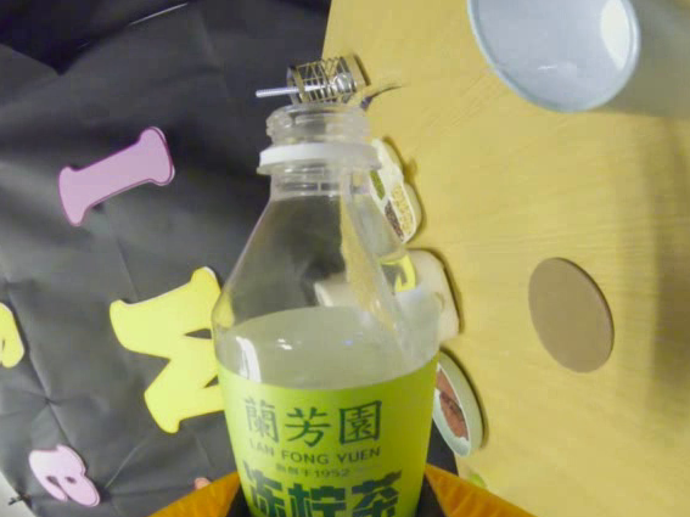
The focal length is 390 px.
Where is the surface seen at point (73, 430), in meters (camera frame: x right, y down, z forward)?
(-0.687, 0.465, 0.712)

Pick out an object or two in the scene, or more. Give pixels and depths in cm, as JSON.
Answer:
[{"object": "bottle", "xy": [324, 375], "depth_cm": 8.0}]

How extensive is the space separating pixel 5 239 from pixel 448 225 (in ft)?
3.231

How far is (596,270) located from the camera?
259mm

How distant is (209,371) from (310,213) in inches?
29.39

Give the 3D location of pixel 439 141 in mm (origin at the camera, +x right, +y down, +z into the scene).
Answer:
(115, -166, 451)

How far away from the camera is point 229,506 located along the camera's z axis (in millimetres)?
93

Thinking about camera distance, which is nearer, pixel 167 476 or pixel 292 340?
pixel 292 340

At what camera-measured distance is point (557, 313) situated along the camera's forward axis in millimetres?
322

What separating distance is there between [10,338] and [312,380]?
3.450 ft

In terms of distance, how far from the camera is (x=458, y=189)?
1.492ft

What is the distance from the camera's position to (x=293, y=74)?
0.484 m

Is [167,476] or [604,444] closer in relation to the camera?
[604,444]

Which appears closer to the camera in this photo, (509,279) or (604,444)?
(604,444)

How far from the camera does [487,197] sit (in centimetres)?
39.9

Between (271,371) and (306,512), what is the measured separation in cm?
4.8

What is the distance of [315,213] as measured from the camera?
0.095 meters

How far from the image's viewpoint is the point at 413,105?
47.6 centimetres
